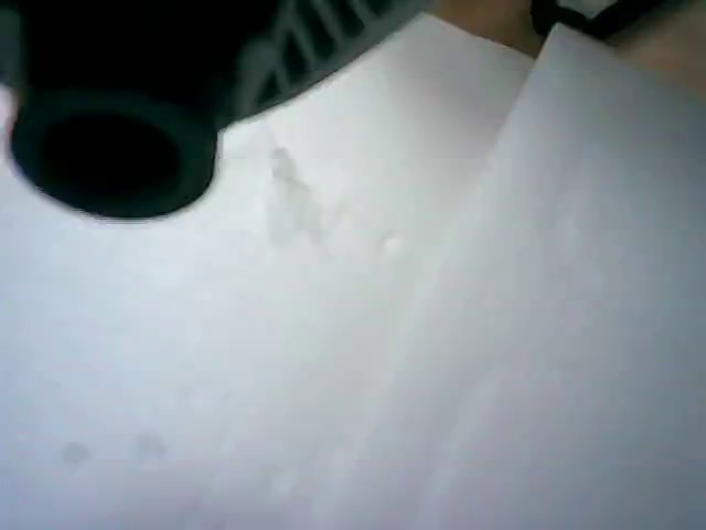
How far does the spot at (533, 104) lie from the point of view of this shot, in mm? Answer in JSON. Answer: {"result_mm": 205}
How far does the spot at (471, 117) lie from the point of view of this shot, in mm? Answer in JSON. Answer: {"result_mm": 205}
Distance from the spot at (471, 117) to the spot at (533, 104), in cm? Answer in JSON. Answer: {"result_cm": 2.6}
